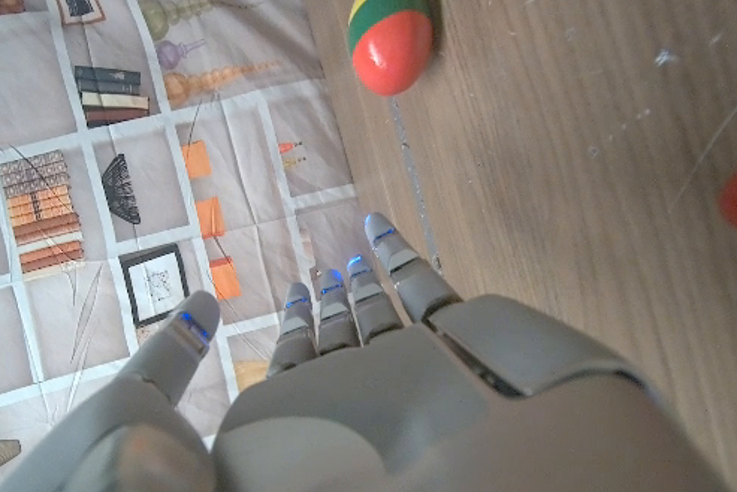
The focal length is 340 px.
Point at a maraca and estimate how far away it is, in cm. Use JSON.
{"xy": [390, 36], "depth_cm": 20.9}
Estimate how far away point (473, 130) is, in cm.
21.6
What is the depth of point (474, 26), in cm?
18.9
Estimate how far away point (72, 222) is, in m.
0.545
